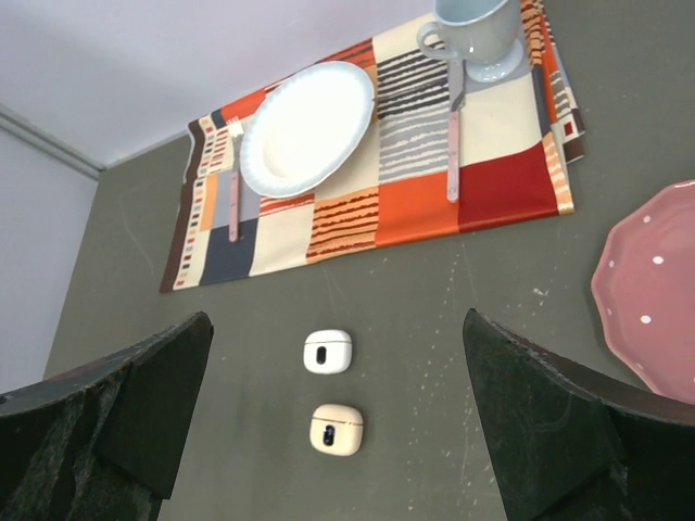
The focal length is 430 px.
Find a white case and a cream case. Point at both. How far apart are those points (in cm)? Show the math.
White case: pixel (328, 351), depth: about 43.4 cm
Cream case: pixel (337, 428), depth: about 39.8 cm
Difference in the image plane: about 6.6 cm
Depth difference = 43.4 - 39.8 = 3.6 cm
Distance = sqrt(difference in the image plane^2 + depth difference^2) = sqrt(6.6^2 + 3.6^2) = 7.5 cm
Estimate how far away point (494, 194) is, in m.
0.43
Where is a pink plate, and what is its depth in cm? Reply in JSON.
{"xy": [652, 293], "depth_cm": 32.8}
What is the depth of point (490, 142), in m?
0.45
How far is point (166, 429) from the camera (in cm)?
11.1
